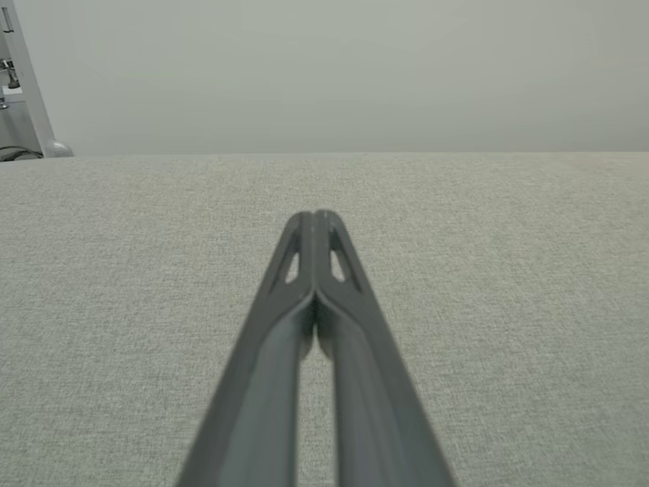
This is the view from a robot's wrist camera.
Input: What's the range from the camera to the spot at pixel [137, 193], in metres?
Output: 0.380
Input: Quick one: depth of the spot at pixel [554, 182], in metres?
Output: 0.428
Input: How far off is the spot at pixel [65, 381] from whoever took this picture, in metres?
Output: 0.238
